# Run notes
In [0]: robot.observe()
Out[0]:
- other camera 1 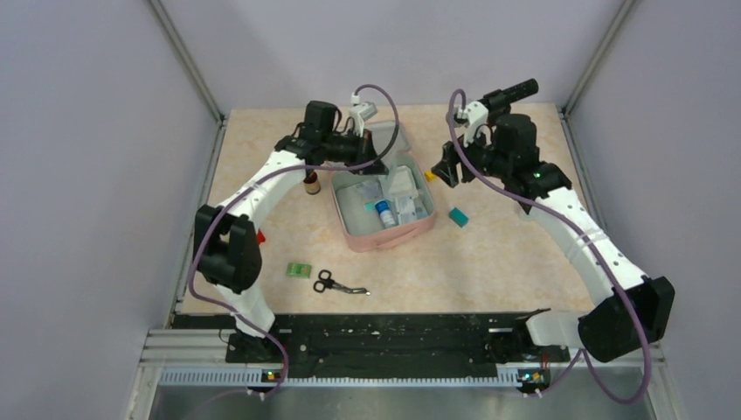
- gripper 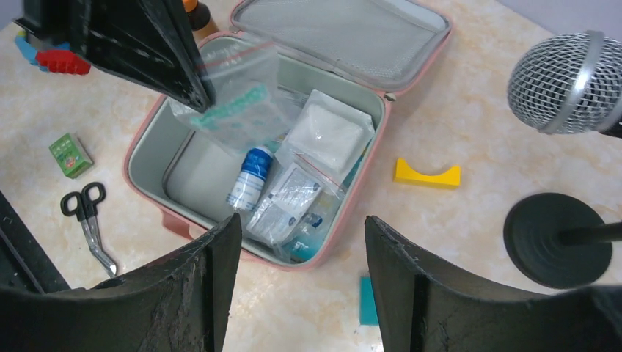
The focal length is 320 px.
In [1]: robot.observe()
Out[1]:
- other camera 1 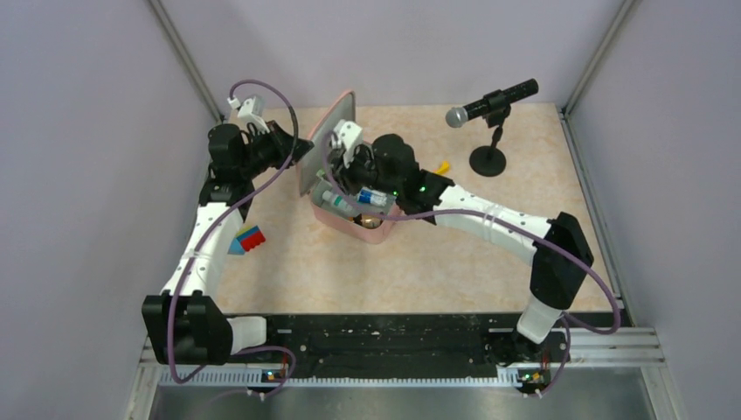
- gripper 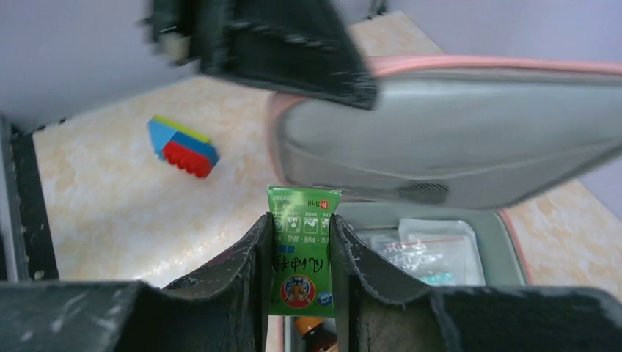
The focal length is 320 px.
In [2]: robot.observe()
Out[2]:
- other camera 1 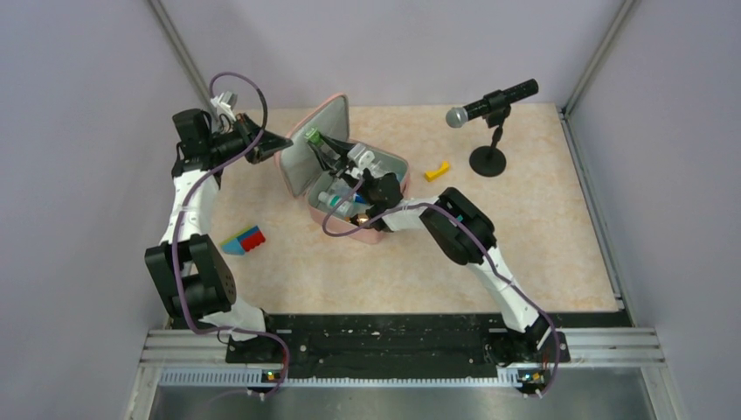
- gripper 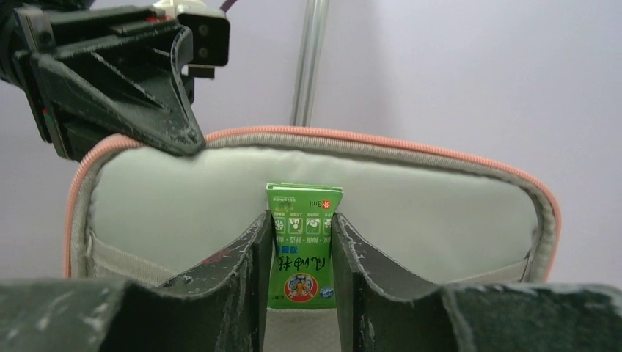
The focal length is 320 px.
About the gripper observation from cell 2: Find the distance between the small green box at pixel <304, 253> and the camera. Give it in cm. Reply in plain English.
It's roughly 13.7 centimetres from the lens.
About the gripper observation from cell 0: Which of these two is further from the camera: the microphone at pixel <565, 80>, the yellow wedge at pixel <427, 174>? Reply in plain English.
The yellow wedge is further.
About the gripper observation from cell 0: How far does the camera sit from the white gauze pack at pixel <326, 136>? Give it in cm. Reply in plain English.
I'd estimate 38.7 centimetres.
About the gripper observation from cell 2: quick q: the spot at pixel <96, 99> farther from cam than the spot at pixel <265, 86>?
Nope.
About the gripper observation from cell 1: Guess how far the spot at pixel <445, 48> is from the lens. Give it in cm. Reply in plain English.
60.6 centimetres from the camera.
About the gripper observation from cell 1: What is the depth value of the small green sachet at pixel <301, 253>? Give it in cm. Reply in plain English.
13.8 centimetres from the camera.
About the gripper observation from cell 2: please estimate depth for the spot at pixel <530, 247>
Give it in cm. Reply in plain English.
Depth: 16.6 centimetres.
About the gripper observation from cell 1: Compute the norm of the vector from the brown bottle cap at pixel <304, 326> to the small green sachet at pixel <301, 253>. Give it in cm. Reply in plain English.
My estimate is 22.4 centimetres.
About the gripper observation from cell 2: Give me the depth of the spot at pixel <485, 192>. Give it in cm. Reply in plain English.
Somewhere near 16.0 centimetres.
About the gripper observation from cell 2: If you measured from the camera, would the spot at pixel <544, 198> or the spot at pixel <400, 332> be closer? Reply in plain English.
The spot at pixel <400, 332> is nearer the lens.
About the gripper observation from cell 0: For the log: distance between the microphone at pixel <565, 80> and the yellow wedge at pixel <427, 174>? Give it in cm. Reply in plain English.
Approximately 26.1 centimetres.
